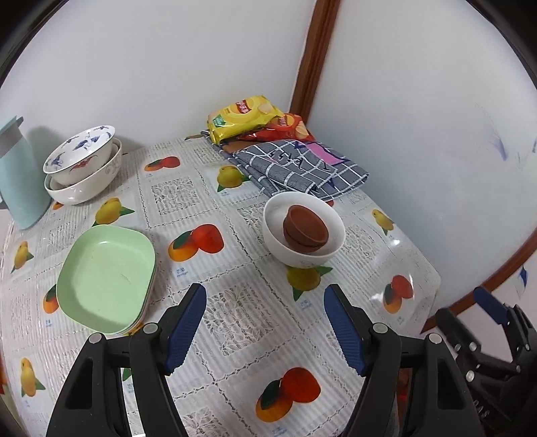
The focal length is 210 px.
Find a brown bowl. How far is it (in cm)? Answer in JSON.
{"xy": [304, 226], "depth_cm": 28.5}
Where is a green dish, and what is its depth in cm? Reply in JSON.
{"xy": [107, 270], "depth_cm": 21.7}
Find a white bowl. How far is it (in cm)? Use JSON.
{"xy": [277, 208], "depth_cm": 30.7}
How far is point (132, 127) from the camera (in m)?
0.388
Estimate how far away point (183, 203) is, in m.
0.335
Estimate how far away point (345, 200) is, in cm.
42.6
